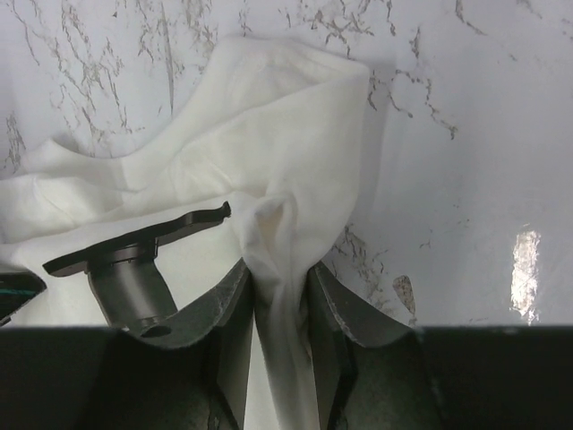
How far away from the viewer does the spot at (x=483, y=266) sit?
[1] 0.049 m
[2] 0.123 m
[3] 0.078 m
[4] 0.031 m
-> 2
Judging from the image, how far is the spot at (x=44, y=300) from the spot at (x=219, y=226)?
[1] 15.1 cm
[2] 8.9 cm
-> 1
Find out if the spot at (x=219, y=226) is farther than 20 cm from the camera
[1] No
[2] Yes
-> 1
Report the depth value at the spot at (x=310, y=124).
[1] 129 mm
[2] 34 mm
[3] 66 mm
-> 1
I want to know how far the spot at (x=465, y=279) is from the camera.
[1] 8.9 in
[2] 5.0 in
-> 2
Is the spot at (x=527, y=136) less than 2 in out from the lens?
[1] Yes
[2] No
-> 2
